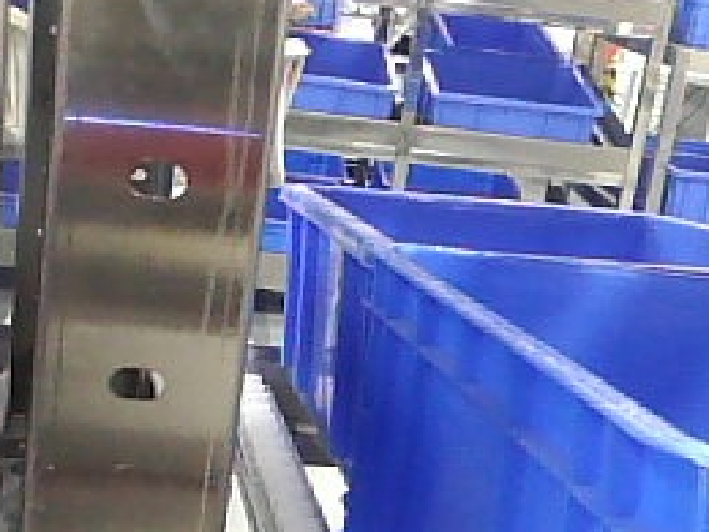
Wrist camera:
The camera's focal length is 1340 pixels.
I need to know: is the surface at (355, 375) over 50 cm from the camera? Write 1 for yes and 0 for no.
1
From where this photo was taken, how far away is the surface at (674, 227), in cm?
I'd estimate 105.4 cm.
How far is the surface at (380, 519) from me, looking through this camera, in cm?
Estimated at 61.3 cm.
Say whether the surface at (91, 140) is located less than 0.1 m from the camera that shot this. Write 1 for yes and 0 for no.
0
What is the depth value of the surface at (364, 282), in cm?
I'd estimate 63.4 cm.
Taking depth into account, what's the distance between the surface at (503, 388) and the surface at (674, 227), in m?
About 0.670 m.
